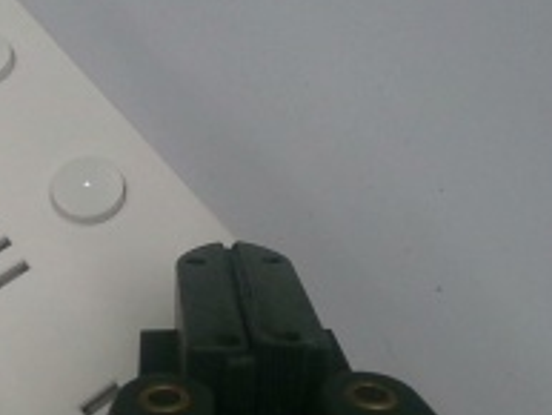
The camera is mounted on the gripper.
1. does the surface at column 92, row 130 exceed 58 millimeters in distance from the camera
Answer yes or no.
yes
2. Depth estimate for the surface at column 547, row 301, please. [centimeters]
approximately 16.6 centimeters
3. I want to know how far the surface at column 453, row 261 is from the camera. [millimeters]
approximately 166 millimeters
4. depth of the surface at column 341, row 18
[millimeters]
approximately 202 millimeters
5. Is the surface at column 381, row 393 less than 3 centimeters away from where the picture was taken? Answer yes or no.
no
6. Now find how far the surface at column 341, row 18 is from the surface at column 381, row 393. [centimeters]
approximately 15.0 centimeters
